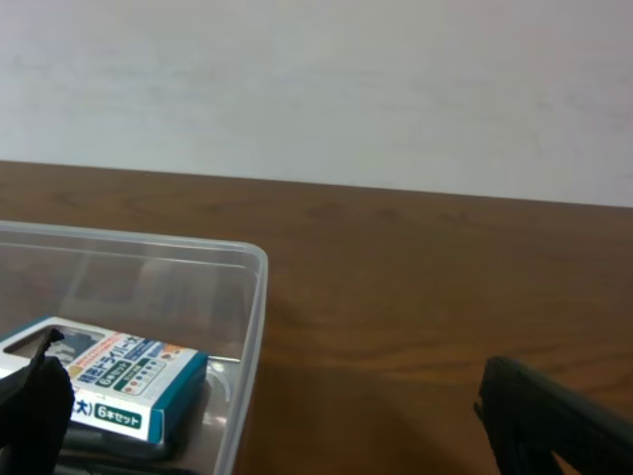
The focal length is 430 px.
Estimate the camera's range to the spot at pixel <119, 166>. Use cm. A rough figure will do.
58 cm

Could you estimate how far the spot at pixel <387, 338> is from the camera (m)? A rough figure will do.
0.36 m

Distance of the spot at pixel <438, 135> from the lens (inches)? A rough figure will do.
22 in

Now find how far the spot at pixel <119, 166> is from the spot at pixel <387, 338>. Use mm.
440 mm

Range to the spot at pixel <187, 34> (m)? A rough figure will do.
0.50 m

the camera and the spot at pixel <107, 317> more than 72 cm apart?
no

